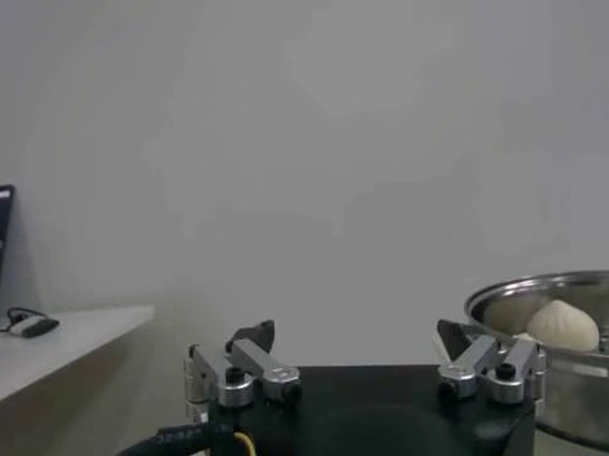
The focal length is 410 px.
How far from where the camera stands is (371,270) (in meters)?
0.67

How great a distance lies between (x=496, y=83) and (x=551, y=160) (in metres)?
0.15

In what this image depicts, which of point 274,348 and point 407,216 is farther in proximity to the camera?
point 274,348

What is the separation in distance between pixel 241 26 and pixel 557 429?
665 mm

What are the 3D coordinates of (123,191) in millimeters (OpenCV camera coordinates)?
(-303, -61, 709)

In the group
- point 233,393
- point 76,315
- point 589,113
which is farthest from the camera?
point 76,315

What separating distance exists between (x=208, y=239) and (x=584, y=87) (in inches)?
25.35

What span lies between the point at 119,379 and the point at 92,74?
0.52 m

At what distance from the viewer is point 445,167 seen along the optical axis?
2.080 feet

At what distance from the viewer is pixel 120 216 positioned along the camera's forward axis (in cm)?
71.3

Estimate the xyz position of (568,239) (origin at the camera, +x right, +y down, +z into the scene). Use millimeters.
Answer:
(424, 19, 619)

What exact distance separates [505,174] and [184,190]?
52.3 cm

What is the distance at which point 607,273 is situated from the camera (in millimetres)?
487

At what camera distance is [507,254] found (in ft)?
2.08

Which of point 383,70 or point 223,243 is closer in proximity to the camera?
point 383,70

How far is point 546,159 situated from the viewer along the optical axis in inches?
24.04

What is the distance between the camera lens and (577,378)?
0.28 metres

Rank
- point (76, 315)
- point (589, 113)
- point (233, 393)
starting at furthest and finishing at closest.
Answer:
point (76, 315) → point (589, 113) → point (233, 393)

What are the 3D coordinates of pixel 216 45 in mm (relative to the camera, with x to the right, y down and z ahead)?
(-140, -292, 665)

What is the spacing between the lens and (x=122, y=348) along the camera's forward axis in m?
0.73

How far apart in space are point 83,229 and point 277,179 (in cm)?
34.7

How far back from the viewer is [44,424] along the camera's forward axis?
77.1 centimetres

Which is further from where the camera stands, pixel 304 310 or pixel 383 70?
pixel 304 310
